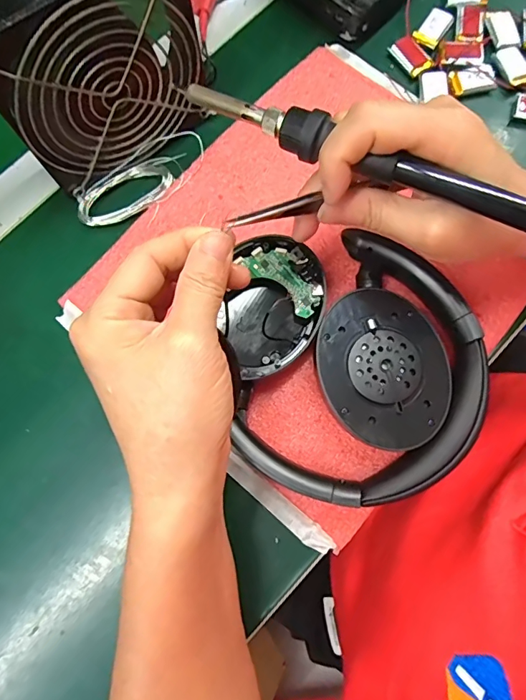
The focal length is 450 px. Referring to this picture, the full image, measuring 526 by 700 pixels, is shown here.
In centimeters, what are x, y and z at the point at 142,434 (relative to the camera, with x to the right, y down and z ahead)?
(-4.7, 3.3, 17.7)

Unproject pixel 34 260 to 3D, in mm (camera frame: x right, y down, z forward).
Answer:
(-157, -62, 310)

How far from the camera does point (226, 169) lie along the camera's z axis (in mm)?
312

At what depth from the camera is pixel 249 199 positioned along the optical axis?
308 millimetres

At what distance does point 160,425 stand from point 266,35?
1.070ft

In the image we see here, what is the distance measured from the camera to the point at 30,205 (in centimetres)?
32.1

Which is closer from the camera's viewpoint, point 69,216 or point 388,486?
point 388,486

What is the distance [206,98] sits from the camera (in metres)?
0.224

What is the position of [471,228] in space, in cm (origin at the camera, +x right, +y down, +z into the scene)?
(9.5, -5.5, 20.6)

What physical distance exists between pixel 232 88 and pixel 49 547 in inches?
13.31

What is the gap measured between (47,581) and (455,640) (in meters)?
0.222

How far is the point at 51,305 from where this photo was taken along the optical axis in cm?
30.3

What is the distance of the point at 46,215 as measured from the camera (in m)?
0.315

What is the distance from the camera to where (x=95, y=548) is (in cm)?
26.9

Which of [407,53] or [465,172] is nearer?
[465,172]

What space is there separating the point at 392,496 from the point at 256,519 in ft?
0.272

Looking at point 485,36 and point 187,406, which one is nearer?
point 187,406

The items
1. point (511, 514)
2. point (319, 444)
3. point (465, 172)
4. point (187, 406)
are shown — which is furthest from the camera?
point (319, 444)

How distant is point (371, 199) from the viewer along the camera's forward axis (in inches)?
8.57

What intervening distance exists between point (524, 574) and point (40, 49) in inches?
12.93

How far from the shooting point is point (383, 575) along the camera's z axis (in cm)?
26.6

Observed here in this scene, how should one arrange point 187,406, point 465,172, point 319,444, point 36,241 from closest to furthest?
point 187,406 < point 465,172 < point 319,444 < point 36,241

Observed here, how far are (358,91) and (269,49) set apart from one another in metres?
0.083
